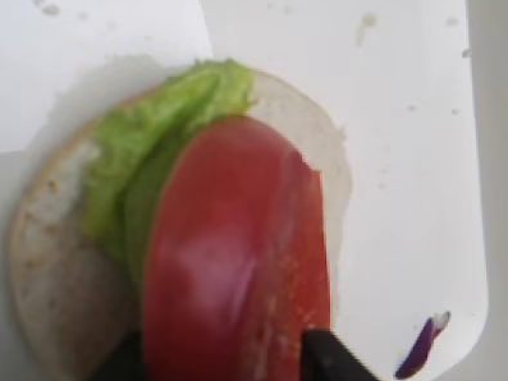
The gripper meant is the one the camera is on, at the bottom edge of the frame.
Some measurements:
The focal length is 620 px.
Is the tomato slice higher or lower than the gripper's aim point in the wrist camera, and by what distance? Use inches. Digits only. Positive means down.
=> -1.2
